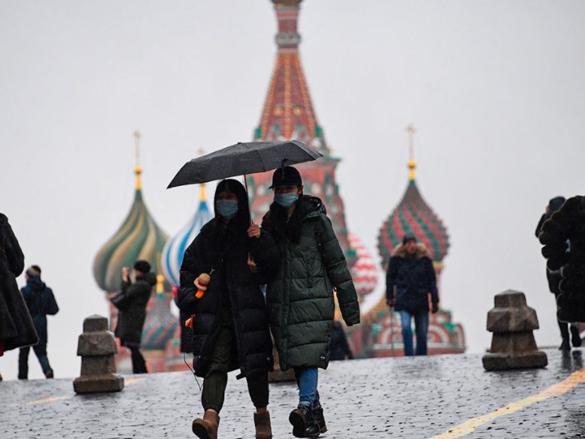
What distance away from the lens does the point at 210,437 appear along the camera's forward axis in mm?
10245

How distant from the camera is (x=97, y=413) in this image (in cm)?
1438

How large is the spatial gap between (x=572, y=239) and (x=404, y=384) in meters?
3.64

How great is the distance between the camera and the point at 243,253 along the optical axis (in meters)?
10.6

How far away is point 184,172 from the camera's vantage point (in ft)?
35.0

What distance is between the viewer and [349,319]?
1063cm

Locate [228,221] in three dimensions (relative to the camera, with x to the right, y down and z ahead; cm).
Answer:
(-37, 1, 1062)

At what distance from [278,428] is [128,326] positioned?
1080cm

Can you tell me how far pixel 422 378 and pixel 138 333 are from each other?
275 inches

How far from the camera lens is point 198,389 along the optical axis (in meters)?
16.7

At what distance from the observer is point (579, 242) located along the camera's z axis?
12.4 metres

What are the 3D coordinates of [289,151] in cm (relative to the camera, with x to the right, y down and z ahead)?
(-2, -39, 1060)

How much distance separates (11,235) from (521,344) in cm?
768

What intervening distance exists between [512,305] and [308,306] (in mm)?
7101

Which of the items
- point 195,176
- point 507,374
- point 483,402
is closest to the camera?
point 195,176

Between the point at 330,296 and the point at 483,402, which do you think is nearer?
the point at 330,296

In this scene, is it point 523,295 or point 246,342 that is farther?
point 523,295

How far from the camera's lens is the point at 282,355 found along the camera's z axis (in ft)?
34.9

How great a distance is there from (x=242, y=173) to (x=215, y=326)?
88 cm

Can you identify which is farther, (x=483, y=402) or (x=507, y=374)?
(x=507, y=374)

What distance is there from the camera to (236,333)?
10.5 m

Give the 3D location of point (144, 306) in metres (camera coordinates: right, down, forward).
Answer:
(-1.82, 1.07, 22.68)

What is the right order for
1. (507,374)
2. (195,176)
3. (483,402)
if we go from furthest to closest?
(507,374)
(483,402)
(195,176)
